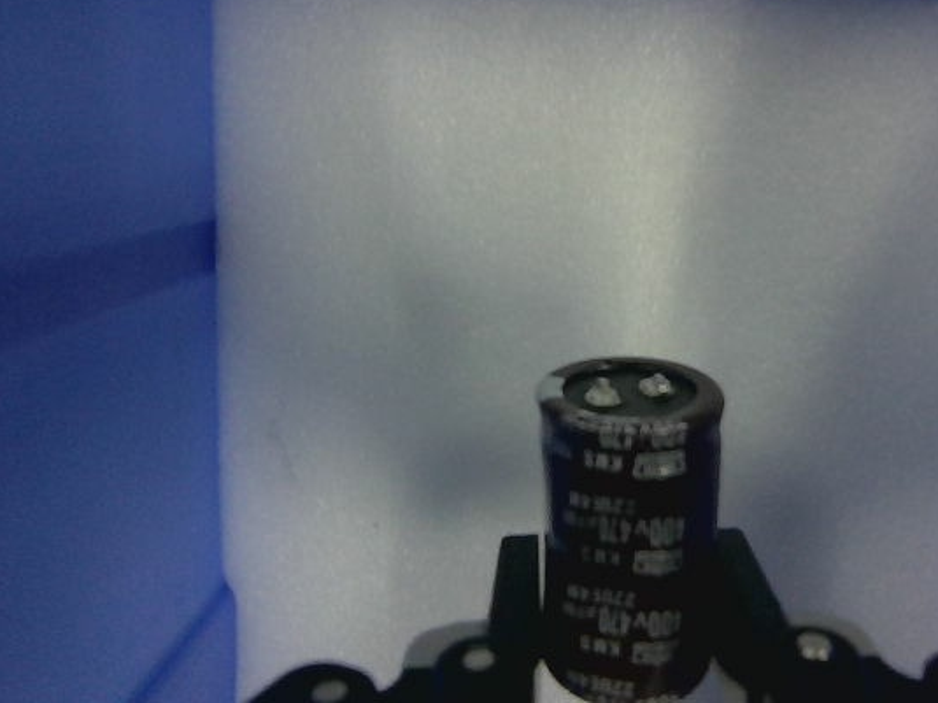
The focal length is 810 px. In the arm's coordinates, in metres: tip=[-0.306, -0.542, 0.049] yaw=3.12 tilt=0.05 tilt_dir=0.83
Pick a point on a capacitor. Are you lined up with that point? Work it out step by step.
Capacitor: pixel (628, 423)
Where the gripper would land: (621, 581)
Offset right in the picture ≈ 0.000 m
Offset up in the picture ≈ 0.043 m
Picture right, in the arm's axes = (cos(yaw), sin(yaw)) = (cos(3.12), sin(3.12)) = (-1.000, 0.022)
Picture up, in the arm's axes = (-sin(yaw), cos(yaw)) = (-0.022, -1.000)
Move = offset right · picture right + offset up · picture up = 0.000 · (-1.000, 0.022) + 0.043 · (-0.022, -1.000) = (-0.001, -0.043) m
New position = tip + move = (-0.306, -0.542) + (-0.001, -0.043) = (-0.307, -0.585) m
Distance to move = √((-0.001)² + (-0.043)²) = 0.043 m
Lined up (within 0.02 m)? 0.043 ≥ 0.02, so no
